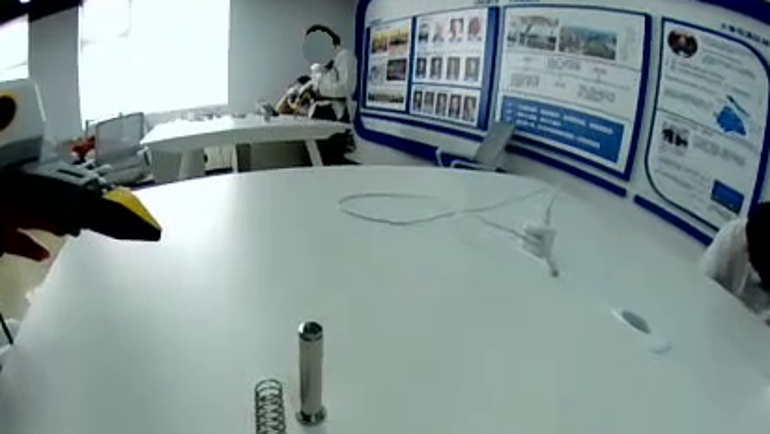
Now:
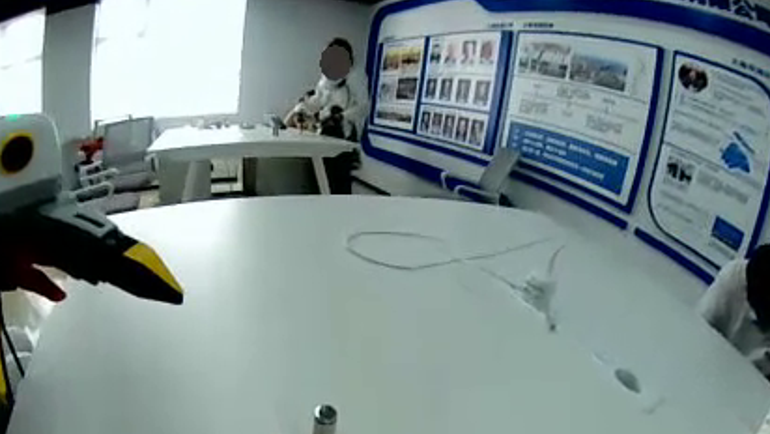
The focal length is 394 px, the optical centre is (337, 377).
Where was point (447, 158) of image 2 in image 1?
[441, 135]
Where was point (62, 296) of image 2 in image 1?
[46, 255]
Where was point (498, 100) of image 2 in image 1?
[488, 75]
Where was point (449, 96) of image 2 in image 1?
[440, 74]
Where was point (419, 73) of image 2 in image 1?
[408, 54]
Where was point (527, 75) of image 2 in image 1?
[516, 49]
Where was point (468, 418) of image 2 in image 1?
[471, 354]
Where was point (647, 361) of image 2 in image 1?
[654, 309]
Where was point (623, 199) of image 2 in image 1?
[620, 167]
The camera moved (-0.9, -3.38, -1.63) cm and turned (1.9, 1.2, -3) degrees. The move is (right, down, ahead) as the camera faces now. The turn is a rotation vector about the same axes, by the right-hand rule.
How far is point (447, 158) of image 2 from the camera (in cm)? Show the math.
Match in image 1: (441, 135)
Lens distortion: too large to triangulate
Depth ≈ 295.5 cm
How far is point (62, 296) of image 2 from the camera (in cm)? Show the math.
Match in image 1: (46, 255)
Lens distortion: too large to triangulate
Depth ≈ 24.1 cm
